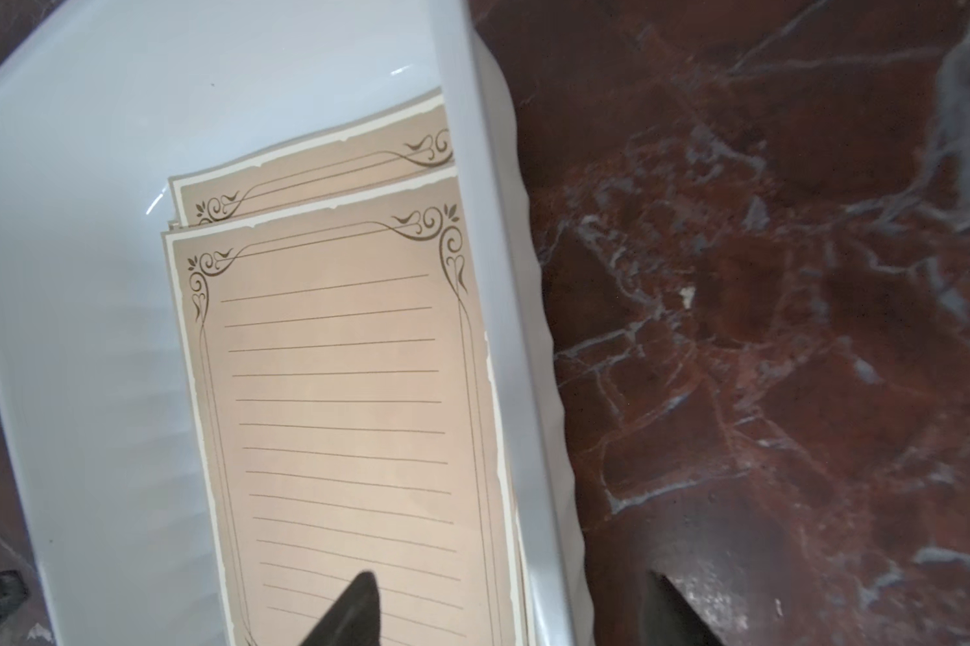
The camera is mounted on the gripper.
In the tool frame, the tan stationery paper at <380, 150> is offset from the fingertips by 5.2 cm to the left, 7.3 cm up and 12.4 cm forward.
